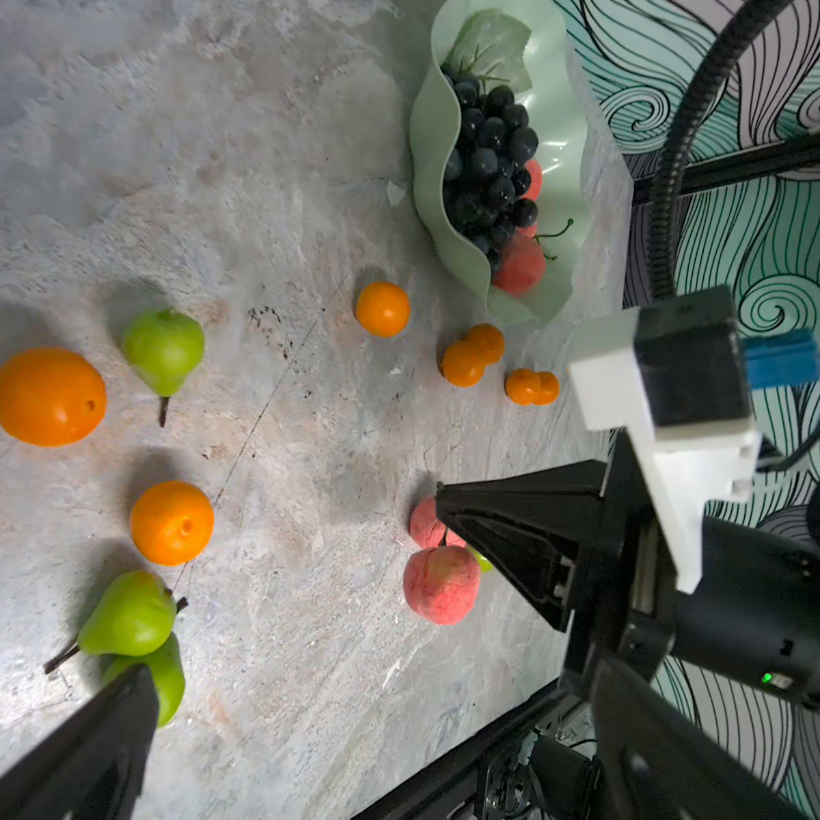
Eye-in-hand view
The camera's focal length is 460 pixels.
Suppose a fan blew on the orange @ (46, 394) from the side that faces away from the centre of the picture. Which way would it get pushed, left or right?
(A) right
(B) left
A
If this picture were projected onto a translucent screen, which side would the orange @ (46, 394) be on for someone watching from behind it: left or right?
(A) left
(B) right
B
